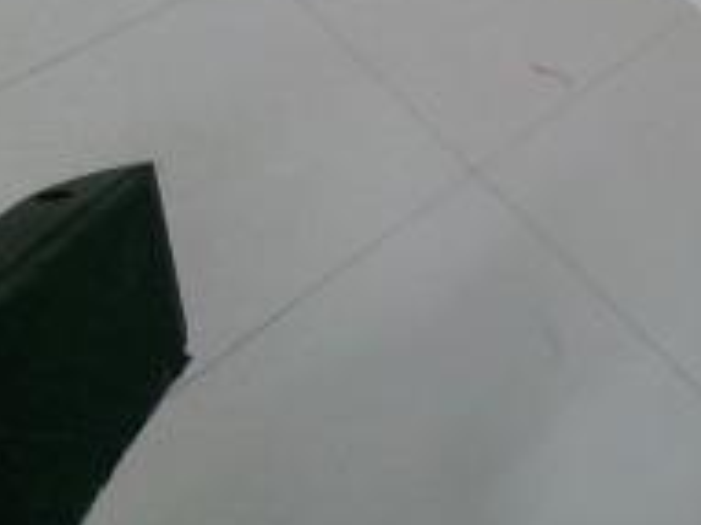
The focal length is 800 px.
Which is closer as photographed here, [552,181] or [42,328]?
[42,328]

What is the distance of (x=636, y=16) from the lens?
23.1cm

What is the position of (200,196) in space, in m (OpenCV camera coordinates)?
(-0.035, -0.016, 0.203)

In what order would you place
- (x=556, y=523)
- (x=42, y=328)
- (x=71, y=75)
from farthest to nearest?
(x=71, y=75)
(x=556, y=523)
(x=42, y=328)

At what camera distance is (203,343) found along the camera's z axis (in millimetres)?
185

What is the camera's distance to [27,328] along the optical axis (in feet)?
0.237

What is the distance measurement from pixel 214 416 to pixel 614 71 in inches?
5.65

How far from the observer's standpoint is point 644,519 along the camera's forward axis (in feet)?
0.541

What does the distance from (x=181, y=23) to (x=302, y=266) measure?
0.264 ft

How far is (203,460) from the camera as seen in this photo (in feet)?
0.568

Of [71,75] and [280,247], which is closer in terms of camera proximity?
[280,247]

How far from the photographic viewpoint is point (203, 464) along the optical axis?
173 mm

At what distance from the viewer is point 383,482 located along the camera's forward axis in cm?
17.0

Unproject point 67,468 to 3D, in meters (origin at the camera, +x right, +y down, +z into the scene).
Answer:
(-0.025, 0.018, 0.077)

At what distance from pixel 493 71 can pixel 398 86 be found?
0.091 feet

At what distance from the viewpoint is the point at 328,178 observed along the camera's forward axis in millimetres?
205

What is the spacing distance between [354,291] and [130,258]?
0.353 feet

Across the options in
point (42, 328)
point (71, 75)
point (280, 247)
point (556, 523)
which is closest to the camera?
point (42, 328)

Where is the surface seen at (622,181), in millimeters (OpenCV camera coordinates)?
(73, -22, 205)

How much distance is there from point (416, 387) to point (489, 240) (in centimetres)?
4.3

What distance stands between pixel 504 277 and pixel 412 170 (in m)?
0.037

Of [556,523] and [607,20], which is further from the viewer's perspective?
[607,20]

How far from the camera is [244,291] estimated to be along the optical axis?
19.1 centimetres
